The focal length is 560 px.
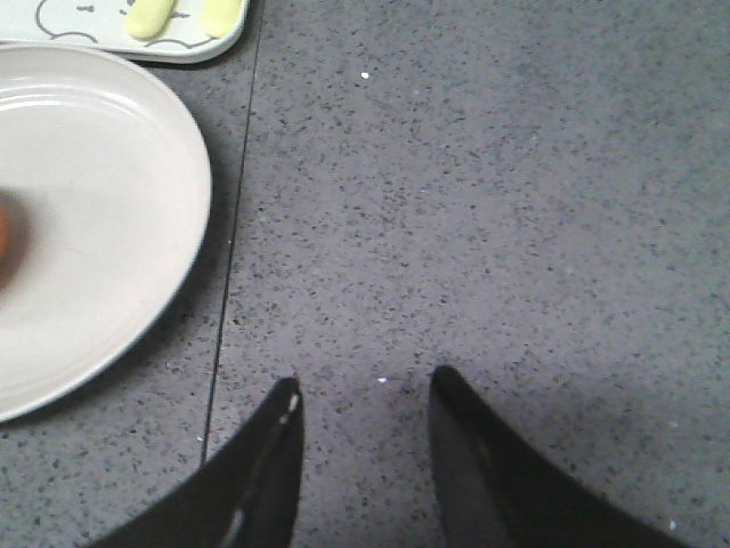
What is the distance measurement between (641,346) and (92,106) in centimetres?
30.3

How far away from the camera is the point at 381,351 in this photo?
252mm

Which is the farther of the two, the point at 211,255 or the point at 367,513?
the point at 211,255

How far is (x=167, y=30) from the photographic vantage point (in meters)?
0.339

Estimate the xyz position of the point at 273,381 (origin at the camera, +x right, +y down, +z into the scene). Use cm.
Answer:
(-3.9, 5.3, 24.5)

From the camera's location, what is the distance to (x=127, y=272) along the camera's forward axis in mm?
266

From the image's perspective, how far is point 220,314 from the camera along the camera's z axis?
0.849ft

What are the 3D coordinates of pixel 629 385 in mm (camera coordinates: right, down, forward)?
(117, 55, 248)

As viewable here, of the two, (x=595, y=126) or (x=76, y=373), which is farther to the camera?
(x=595, y=126)

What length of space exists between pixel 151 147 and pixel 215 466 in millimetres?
249

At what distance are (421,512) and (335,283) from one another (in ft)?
0.344

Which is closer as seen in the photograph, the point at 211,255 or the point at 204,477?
the point at 204,477

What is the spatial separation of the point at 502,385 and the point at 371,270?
80 millimetres

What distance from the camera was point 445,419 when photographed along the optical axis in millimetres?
96

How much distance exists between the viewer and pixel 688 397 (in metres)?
0.246

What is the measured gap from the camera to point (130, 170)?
29.2cm

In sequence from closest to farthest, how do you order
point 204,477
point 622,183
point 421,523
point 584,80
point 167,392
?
point 204,477
point 421,523
point 167,392
point 622,183
point 584,80

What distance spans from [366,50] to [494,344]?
0.194 meters

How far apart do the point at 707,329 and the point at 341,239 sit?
0.175m

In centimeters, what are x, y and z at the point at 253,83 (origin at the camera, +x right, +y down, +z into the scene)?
(-6.2, -10.2, 32.6)

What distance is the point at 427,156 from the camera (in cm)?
30.4

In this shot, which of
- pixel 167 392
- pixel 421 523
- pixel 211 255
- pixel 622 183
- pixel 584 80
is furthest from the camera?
pixel 584 80

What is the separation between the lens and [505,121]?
31.7cm
